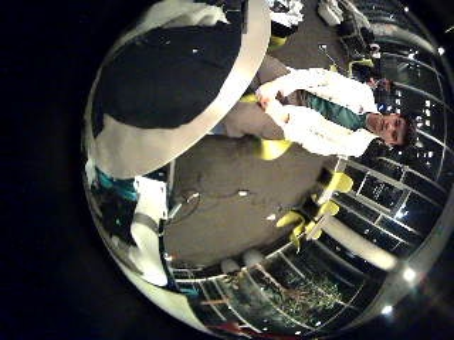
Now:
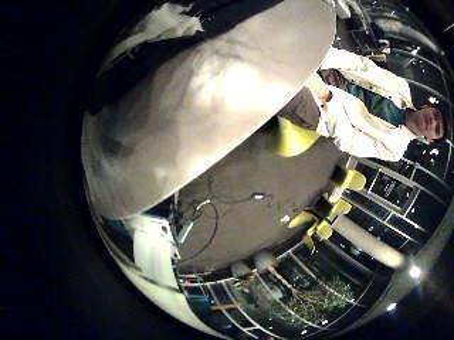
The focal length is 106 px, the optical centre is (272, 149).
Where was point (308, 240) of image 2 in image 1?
[294, 238]
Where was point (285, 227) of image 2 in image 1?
[273, 226]
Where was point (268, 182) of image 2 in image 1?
[252, 180]
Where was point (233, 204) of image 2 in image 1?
[220, 200]
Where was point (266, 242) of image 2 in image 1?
[254, 241]
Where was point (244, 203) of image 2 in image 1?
[231, 199]
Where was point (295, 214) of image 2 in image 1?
[282, 214]
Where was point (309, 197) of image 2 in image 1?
[296, 198]
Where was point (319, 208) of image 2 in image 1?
[307, 209]
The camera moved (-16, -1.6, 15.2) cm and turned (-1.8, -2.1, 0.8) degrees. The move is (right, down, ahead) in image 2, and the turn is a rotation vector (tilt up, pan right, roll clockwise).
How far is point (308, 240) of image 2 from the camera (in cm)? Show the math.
Match in image 1: (294, 238)
Lens distortion: too large to triangulate
Estimated depth ≈ 156.9 cm
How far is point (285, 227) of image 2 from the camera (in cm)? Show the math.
Match in image 1: (273, 226)
Lens distortion: too large to triangulate
Estimated depth ≈ 199.5 cm
